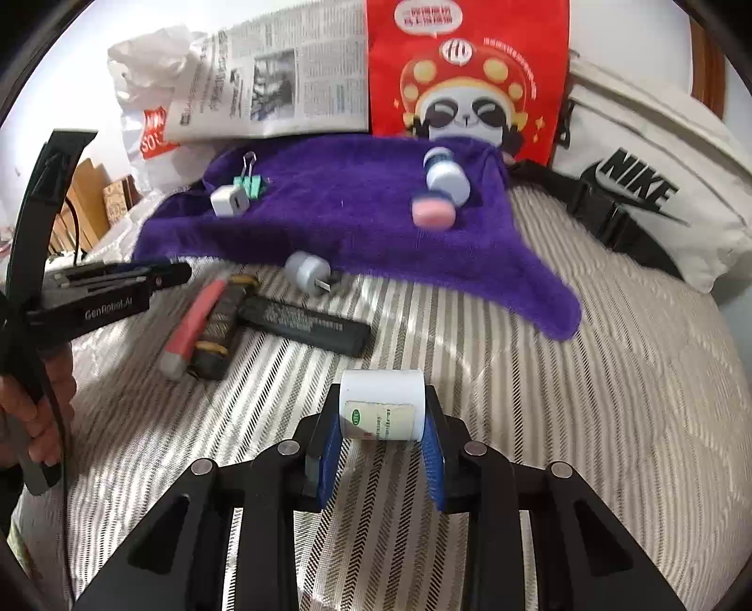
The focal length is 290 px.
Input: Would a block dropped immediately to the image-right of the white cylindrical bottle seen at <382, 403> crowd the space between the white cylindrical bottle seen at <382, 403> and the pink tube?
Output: no
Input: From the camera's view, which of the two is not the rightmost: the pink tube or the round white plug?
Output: the pink tube
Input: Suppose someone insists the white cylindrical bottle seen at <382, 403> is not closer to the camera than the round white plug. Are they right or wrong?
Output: wrong
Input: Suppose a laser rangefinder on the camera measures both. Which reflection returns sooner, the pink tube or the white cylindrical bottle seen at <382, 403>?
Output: the white cylindrical bottle
